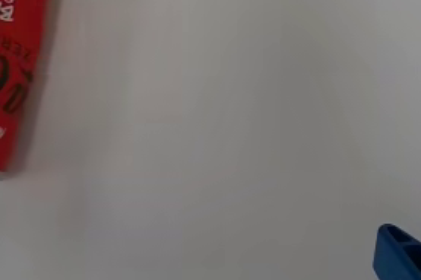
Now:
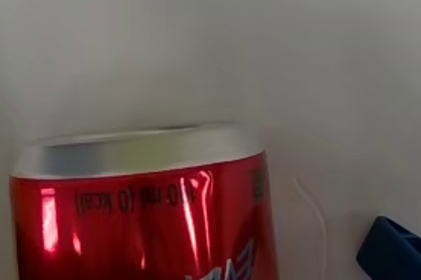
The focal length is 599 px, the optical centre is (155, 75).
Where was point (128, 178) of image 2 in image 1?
out of view
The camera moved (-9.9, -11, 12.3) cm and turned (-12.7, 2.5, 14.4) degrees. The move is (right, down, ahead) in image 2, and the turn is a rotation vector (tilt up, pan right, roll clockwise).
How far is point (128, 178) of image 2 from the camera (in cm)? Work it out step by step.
In image 1: out of view, so can't triangulate
Depth by eye ≈ 10.0 cm
